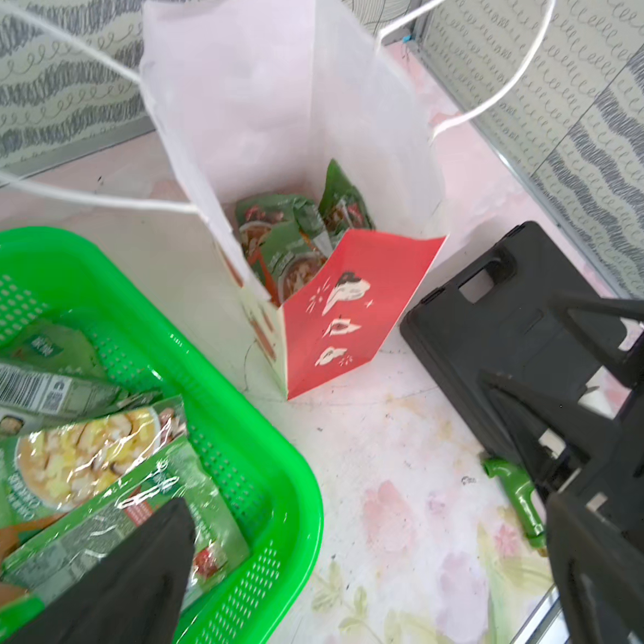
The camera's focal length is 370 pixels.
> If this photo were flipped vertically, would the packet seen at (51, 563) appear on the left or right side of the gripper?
left
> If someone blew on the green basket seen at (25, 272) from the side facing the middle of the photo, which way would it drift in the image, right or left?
left
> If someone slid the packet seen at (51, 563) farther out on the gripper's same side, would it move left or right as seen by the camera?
left
